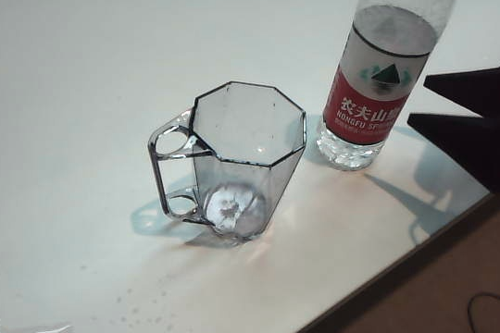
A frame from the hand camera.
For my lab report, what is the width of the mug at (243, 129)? 9.3 cm
